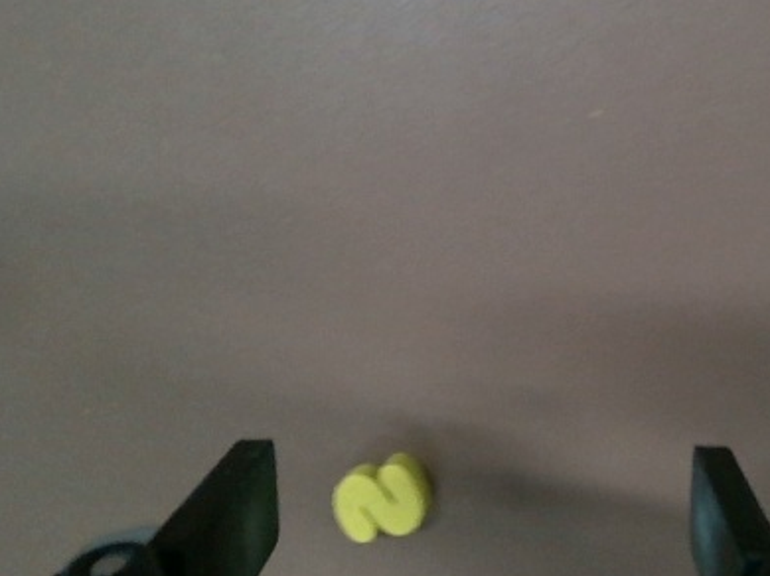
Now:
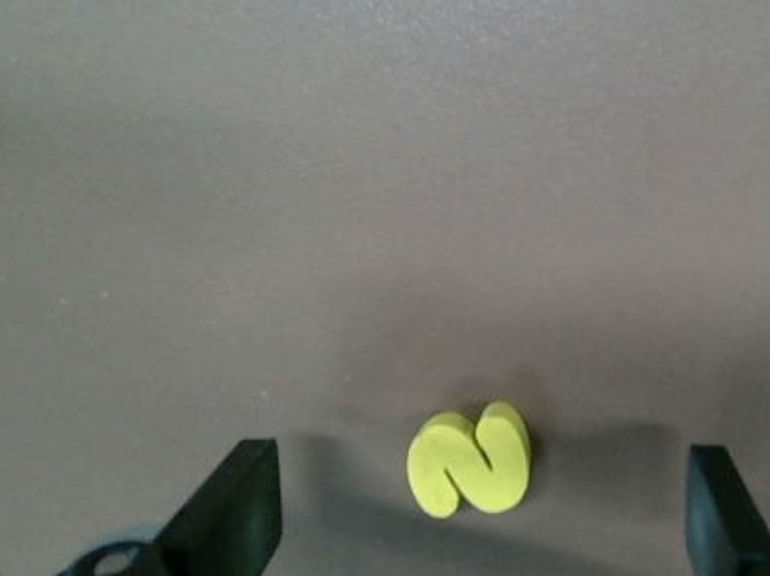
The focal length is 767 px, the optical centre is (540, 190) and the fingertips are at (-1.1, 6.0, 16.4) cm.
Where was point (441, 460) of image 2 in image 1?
[358, 500]
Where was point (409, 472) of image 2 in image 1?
[336, 510]
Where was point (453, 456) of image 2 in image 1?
[366, 497]
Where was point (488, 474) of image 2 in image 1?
[393, 508]
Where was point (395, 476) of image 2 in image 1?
[327, 512]
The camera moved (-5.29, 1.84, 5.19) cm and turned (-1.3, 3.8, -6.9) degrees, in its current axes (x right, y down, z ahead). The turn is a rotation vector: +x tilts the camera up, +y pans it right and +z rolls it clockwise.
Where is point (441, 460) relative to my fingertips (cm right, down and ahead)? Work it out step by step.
In image 1: (358, 500)
Lens distortion: small
With the camera's turn undone = (358, 500) rotated by (1.3, -3.8, 6.9) degrees = (270, 458)
Parallax in x = 270 - 441 = -171 px
Pixels from centre = 270 - 540 = -270 px
Depth = (focal length * move right - pixels from centre * move ahead) / parallax = (767 * (-5.29) - (-270) * 5.19) / (-171) = (-4057.43 - (-1401.3)) / (-171) = -2656.13 / (-171) = 15.5 cm
Right of the camera = (x - centre x) * depth / focal length = (441 - 540) * 15.5 / 767 = -2.0 cm
Down from the camera = (y - centre y) * depth / focal length = (460 - 190) * 15.5 / 767 = 5.5 cm
From the fingertips = (right, down, depth) - fingertips = (-2.0, 5.5, 15.5) - (-1.1, 6.0, 16.4) = (-0.9, -0.5, -0.9) cm
Is that point where the fingertips would close? yes
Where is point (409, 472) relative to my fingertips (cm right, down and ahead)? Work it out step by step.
In image 1: (336, 510)
Lens distortion: small
With the camera's turn undone = (336, 510) rotated by (1.3, -3.8, 6.9) degrees = (246, 466)
Parallax in x = 246 - 409 = -163 px
Pixels from centre = 246 - 540 = -294 px
Depth = (focal length * move right - pixels from centre * move ahead) / parallax = (767 * (-5.29) - (-294) * 5.19) / (-163) = (-4057.43 - (-1525.86)) / (-163) = -2531.57 / (-163) = 15.5 cm
Right of the camera = (x - centre x) * depth / focal length = (409 - 540) * 15.5 / 767 = -2.6 cm
Down from the camera = (y - centre y) * depth / focal length = (472 - 190) * 15.5 / 767 = 5.7 cm
From the fingertips = (right, down, depth) - fingertips = (-2.6, 5.7, 15.5) - (-1.1, 6.0, 16.4) = (-1.5, -0.3, -0.9) cm
Is that point where the fingertips would close? yes
